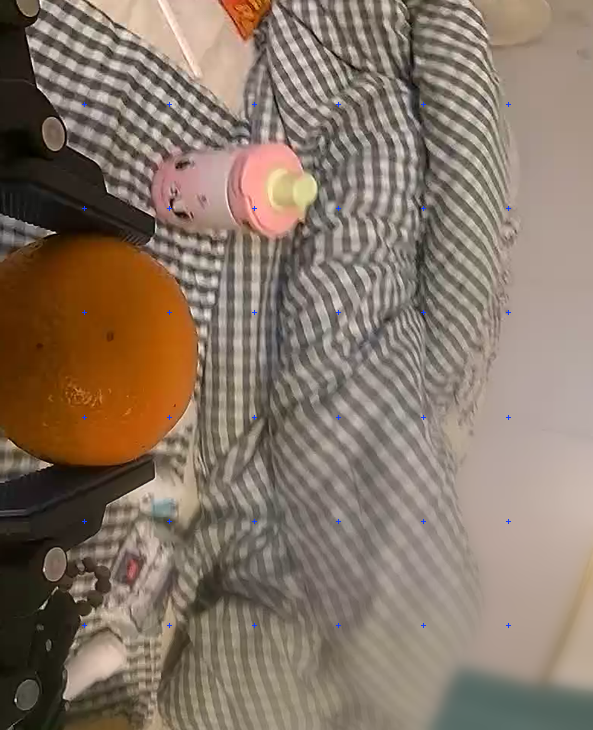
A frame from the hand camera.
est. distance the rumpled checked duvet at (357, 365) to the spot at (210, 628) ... 34.3 cm
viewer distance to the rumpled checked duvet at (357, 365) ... 45.3 cm
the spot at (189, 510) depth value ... 54.0 cm
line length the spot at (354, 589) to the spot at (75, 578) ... 27.7 cm
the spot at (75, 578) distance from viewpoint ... 39.4 cm
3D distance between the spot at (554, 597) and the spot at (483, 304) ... 98.1 cm
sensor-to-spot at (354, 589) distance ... 43.0 cm
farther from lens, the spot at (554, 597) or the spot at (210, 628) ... The spot at (554, 597)
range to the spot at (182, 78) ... 40.5 cm
